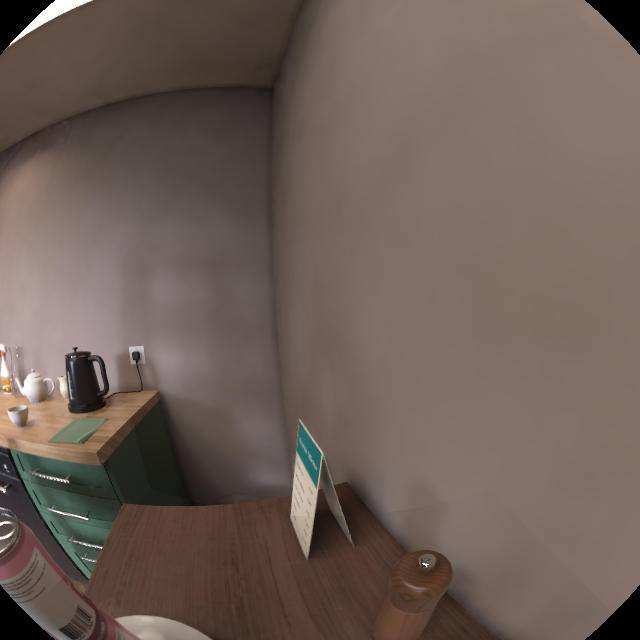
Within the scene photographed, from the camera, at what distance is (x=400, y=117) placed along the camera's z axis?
213 millimetres

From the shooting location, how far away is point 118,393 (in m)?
0.864

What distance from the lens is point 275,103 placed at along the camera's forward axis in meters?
1.029

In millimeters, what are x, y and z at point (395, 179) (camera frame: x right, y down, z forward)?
(87, -162, 248)

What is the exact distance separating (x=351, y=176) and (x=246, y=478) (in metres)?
1.361

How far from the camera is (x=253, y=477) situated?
1102 mm

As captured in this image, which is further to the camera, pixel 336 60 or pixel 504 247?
pixel 336 60

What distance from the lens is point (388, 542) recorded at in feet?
0.860

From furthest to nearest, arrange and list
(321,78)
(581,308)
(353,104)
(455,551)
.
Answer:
(321,78) → (353,104) → (455,551) → (581,308)

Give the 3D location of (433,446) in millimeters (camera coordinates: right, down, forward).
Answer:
(118, 132, 220)

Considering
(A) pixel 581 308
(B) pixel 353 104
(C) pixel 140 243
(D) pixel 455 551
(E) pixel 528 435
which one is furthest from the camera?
(C) pixel 140 243

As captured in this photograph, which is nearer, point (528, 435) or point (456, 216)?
point (528, 435)

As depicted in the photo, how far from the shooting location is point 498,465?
14.1 centimetres

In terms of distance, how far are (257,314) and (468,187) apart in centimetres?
104.8

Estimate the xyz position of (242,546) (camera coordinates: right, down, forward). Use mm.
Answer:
(-120, 351, 262)

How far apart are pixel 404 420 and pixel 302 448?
145 mm

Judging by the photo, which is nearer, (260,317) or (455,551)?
(455,551)

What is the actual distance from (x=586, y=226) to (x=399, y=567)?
9.90 inches

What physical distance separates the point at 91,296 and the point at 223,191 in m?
0.842

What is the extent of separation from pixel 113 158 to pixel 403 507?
179.6 centimetres

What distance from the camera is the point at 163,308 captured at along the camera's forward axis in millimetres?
981

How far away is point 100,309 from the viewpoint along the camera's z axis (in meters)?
0.869

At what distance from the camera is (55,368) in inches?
29.90
